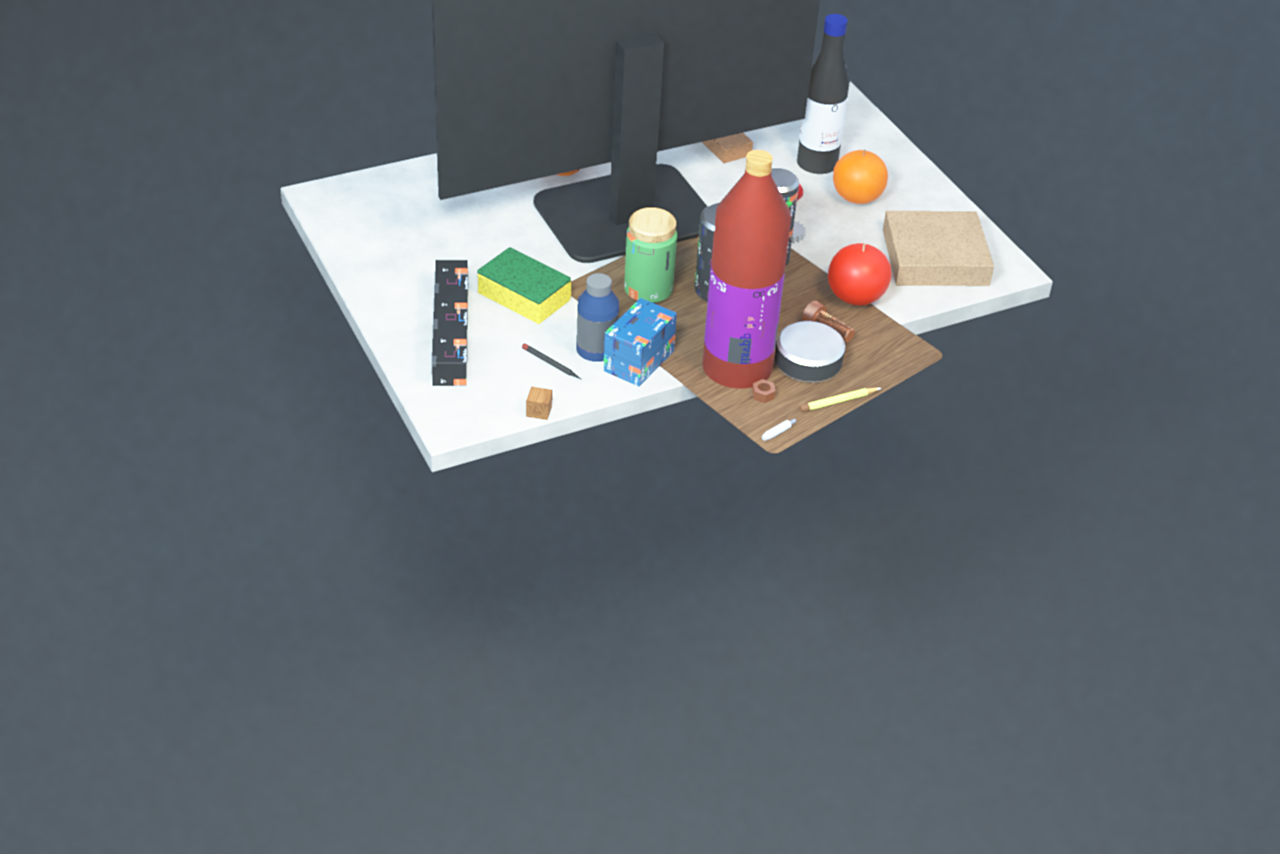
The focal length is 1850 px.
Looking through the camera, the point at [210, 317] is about 3.41m away.
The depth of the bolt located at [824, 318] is 2.35m.
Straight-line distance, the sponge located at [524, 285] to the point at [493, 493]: 0.82m.
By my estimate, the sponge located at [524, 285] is 2.35m from the camera.
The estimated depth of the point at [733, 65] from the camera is 2.44m.
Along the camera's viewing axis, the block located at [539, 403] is 2.20m out.
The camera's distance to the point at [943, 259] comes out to 2.44m.
